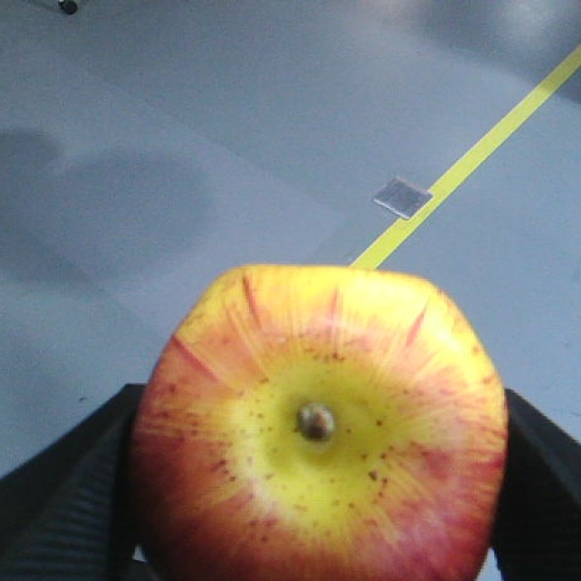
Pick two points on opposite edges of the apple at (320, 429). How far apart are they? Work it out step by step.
Physical size ≈ 6.5 cm
Endpoints: (133, 429), (506, 429)
Size in the image = 506 − 133 = 373 px
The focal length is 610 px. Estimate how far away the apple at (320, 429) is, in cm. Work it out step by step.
Distance = focal length × physical size ÷ size in the image = 610 × 6.5 ÷ 373 = 10.6 cm
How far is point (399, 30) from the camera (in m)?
2.119
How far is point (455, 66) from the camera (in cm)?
197.2
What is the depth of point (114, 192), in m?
1.663
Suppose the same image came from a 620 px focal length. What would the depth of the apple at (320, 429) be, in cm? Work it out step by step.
Distance = focal length × physical size ÷ size in the image = 620 × 6.5 ÷ 373 = 10.8 cm
